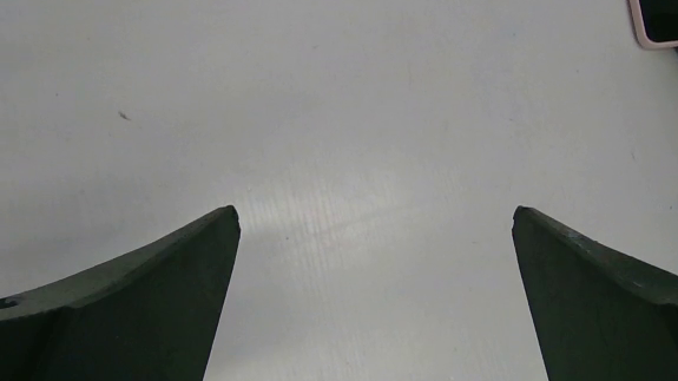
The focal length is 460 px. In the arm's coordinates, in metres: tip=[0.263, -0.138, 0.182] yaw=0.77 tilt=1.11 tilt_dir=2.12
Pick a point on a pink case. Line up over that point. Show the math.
Pink case: pixel (645, 41)
Going straight down, the gripper lands at: (273, 232)
Gap right in the image ~ 0.366 m
Gap up in the image ~ 0.197 m
Image right, in the arm's axes = (cos(yaw), sin(yaw)) = (cos(0.77), sin(0.77)) = (0.718, 0.696)
Image up, in the arm's axes = (-sin(yaw), cos(yaw)) = (-0.696, 0.718)
Move = gap right * image right + gap up * image up = 0.366 * (0.718, 0.696) + 0.197 * (-0.696, 0.718) = (0.126, 0.396) m
Goal = tip + move = (0.263, -0.138) + (0.126, 0.396) = (0.389, 0.258) m
Distance to move = sqrt(0.126**2 + 0.396**2) = 0.416 m
Lined up already (within 0.02 m)? 0.416 >= 0.02, so no
